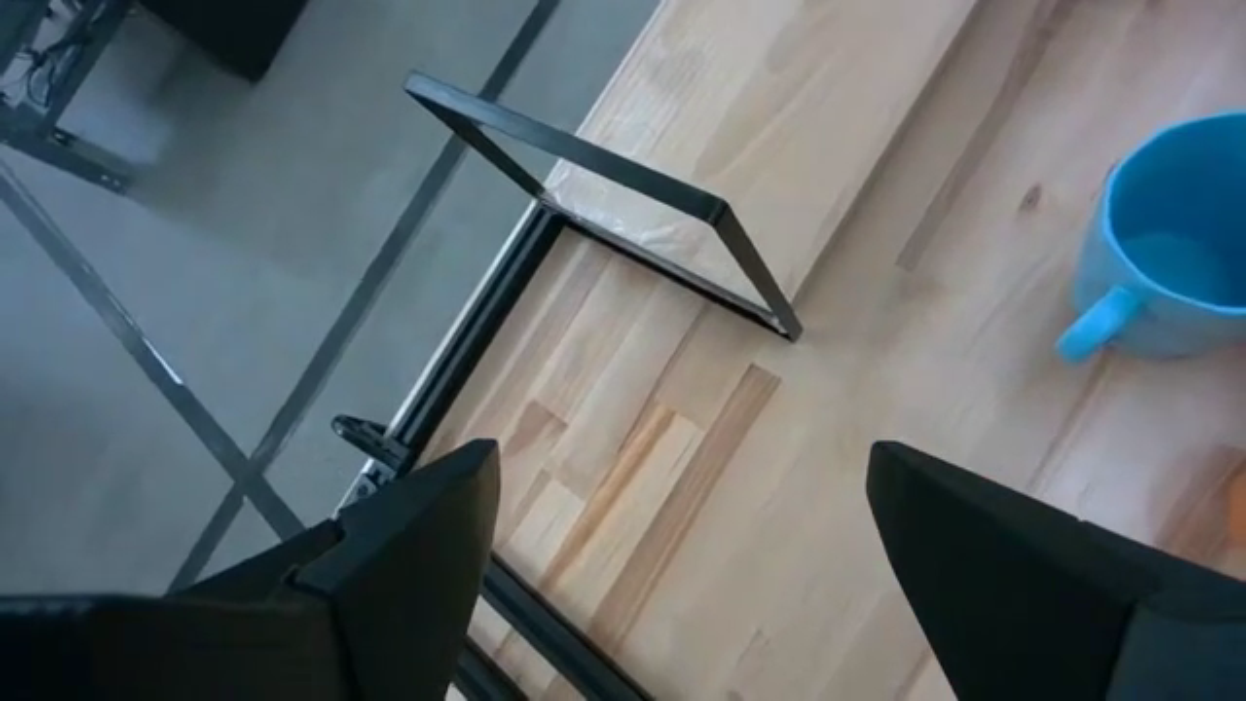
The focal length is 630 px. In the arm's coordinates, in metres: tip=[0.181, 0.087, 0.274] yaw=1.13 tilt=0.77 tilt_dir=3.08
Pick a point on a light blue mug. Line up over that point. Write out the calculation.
Light blue mug: pixel (1188, 273)
Spot straight below the gripper: (815, 549)
Error right in the picture: about 0.198 m
Error up in the picture: about 0.129 m
Picture right, in the arm's axes = (cos(yaw), sin(yaw)) = (cos(1.13), sin(1.13)) = (0.427, 0.904)
Picture up, in the arm's axes = (-sin(yaw), cos(yaw)) = (-0.904, 0.427)
Move = error right * picture right + error up * picture up = 0.198 * (0.427, 0.904) + 0.129 * (-0.904, 0.427) = (-0.032, 0.234) m
Goal = tip + move = (0.181, 0.087) + (-0.032, 0.234) = (0.149, 0.321) m
Distance to move = sqrt((-0.032)^2 + 0.234^2) = 0.236 m
Already lined up (within 0.02 m)? 0.236 >= 0.02, so no
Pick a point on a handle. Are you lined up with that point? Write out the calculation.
Handle: pixel (1118, 308)
Spot straight below the gripper: (815, 549)
Error right in the picture: about 0.138 m
Error up in the picture: about 0.089 m
Picture right, in the arm's axes = (cos(yaw), sin(yaw)) = (cos(1.13), sin(1.13)) = (0.427, 0.904)
Picture up, in the arm's axes = (-sin(yaw), cos(yaw)) = (-0.904, 0.427)
Move = error right * picture right + error up * picture up = 0.138 * (0.427, 0.904) + 0.089 * (-0.904, 0.427) = (-0.022, 0.163) m
Goal = tip + move = (0.181, 0.087) + (-0.022, 0.163) = (0.159, 0.250) m
Distance to move = sqrt((-0.022)^2 + 0.163^2) = 0.164 m
Lined up (within 0.02 m)? 0.164 >= 0.02, so no
